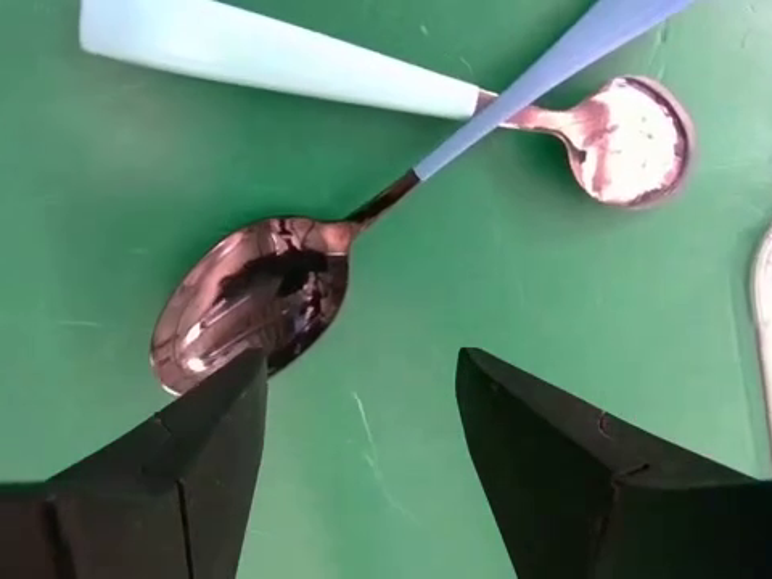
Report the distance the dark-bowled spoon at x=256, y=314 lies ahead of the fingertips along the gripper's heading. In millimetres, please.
38 mm

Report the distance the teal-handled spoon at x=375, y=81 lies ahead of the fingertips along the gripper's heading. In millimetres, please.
60 mm

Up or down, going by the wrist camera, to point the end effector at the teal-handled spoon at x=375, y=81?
Up

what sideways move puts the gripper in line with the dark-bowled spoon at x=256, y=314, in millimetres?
30 mm to the left

